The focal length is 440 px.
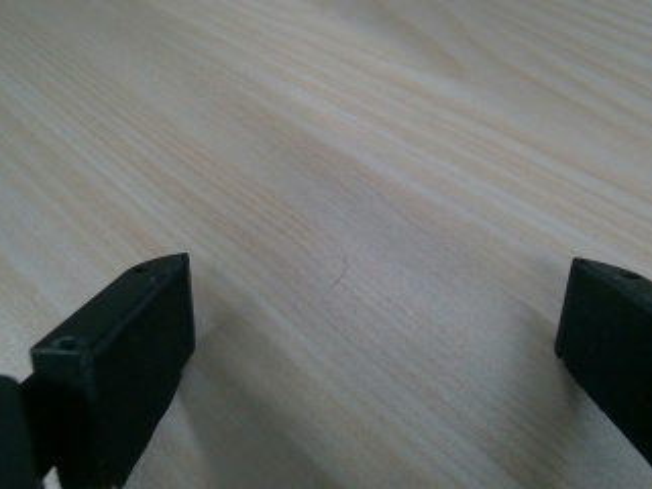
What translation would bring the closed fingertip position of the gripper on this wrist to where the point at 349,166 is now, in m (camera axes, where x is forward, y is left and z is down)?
(0.015, 0.003, -0.029)

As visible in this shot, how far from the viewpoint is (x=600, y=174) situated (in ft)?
0.410

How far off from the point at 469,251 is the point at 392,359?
0.035m

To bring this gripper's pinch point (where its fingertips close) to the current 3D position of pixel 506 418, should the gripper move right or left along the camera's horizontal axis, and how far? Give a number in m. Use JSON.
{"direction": "right", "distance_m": 0.029}

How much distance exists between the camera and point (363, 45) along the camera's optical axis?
152 millimetres

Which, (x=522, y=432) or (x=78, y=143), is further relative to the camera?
(x=78, y=143)

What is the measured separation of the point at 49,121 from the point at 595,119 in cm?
16.9

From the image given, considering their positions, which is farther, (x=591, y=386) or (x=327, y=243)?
(x=327, y=243)

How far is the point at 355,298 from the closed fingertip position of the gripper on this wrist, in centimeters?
0.8

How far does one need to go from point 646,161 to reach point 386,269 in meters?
0.085

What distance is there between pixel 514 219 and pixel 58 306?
118mm

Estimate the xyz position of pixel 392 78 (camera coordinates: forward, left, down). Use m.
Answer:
(0.144, -0.022, -0.054)

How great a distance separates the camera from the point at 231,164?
0.128m

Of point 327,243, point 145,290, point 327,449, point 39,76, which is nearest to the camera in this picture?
point 145,290

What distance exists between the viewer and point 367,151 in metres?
0.130

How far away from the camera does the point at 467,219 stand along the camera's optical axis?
0.389 ft

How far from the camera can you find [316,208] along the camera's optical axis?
12.1 cm

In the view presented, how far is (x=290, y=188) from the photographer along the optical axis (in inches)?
4.87

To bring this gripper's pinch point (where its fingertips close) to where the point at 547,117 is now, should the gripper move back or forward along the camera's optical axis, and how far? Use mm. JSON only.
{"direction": "forward", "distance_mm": 23}

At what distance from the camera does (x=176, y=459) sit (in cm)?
9.2

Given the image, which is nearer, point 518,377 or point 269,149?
point 518,377

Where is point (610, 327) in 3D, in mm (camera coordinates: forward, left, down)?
(72, -47, 14)

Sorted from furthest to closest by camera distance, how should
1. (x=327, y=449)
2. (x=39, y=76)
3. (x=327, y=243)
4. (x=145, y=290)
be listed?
(x=39, y=76) → (x=327, y=243) → (x=327, y=449) → (x=145, y=290)

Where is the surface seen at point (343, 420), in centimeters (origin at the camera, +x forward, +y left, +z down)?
(9.5, -0.4, 3.8)

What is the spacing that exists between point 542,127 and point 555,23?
52 mm

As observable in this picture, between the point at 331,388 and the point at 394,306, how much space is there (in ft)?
0.080

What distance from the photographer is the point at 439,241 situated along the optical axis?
0.379 ft
